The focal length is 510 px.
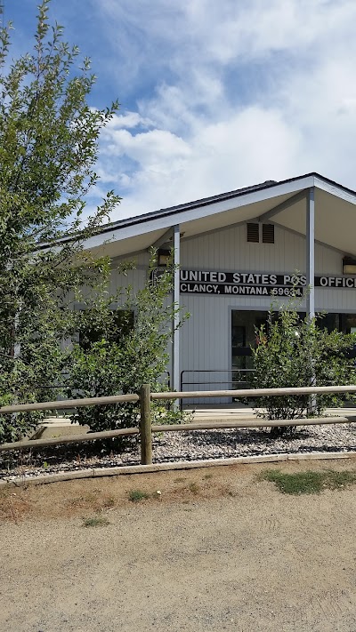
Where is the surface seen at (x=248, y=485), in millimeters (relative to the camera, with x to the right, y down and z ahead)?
(753, 1809, 5445)

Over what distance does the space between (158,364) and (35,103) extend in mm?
3388

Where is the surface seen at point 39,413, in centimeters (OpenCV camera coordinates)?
(-163, 115, 602)

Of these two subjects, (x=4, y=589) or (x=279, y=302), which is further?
(x=279, y=302)

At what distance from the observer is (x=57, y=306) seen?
6.23 metres

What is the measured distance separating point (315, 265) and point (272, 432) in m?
6.74

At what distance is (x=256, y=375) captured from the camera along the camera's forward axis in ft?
24.2

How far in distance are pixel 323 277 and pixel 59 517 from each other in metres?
10.4

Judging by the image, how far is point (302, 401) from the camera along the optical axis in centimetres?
723

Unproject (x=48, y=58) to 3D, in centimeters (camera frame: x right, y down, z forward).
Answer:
(-151, -301, 597)

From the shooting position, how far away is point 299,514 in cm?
475

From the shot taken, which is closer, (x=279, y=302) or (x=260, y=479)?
(x=260, y=479)

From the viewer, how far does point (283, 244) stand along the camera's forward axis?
12930 millimetres

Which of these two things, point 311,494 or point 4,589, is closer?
point 4,589

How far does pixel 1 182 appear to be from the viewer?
5309 mm

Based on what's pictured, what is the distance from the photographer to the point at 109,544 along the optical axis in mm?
4148

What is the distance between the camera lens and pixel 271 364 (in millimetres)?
7242

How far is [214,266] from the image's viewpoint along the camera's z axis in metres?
12.3

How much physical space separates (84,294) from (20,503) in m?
5.26

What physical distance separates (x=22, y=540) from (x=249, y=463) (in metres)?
2.85

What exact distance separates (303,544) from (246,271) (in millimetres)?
8979

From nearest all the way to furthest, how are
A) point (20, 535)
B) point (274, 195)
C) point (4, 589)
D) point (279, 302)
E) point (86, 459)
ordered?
point (4, 589) < point (20, 535) < point (86, 459) < point (274, 195) < point (279, 302)

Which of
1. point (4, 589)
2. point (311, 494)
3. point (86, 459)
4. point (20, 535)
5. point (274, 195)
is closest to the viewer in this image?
point (4, 589)
